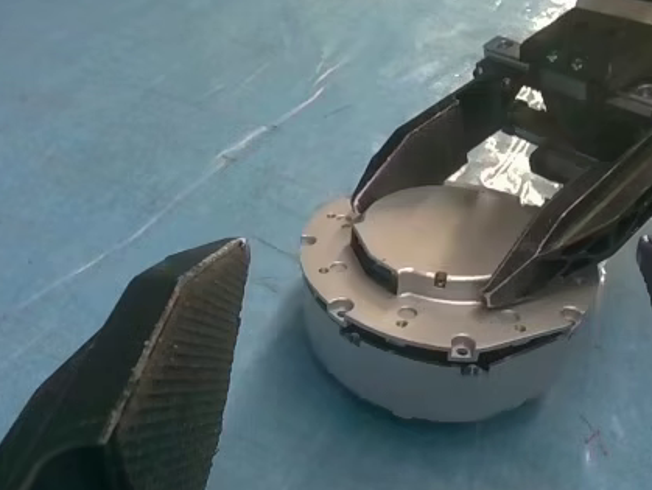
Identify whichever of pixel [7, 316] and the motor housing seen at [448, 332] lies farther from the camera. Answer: It would be pixel [7, 316].
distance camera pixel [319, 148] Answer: It's about 298 millimetres away.
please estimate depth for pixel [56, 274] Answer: Close to 223 millimetres.
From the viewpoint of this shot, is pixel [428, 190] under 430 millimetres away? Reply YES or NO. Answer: YES.
